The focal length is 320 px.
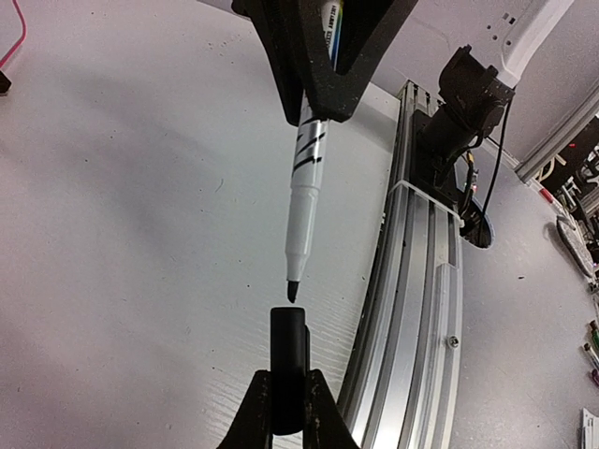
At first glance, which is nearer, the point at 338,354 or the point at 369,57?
the point at 369,57

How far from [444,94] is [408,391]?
0.339 metres

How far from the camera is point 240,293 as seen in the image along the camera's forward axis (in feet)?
0.705

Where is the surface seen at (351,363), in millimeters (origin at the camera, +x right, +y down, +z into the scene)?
(43, 105, 212)

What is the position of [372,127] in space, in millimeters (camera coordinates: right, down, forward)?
(113, -126, 420)

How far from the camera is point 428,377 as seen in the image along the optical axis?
212 mm

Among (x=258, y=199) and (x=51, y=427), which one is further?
(x=258, y=199)

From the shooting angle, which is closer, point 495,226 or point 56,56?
point 56,56

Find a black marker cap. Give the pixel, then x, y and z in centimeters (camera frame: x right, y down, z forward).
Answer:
(289, 339), at (-0.1, 3.6, 9.2)

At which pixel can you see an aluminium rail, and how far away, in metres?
(420, 309), 0.251 metres

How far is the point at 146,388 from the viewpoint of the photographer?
0.510ft

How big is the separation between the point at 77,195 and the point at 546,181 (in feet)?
5.774

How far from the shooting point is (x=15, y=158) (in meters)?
0.197

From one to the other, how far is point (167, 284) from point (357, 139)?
28.8 cm

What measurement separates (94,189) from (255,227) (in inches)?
5.24

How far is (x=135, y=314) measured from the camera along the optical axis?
17.8cm

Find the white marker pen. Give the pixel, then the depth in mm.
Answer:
[307, 178], 99 mm

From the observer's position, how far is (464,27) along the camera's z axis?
42.5 centimetres

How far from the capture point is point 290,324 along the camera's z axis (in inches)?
3.67

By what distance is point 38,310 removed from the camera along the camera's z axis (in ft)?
0.497
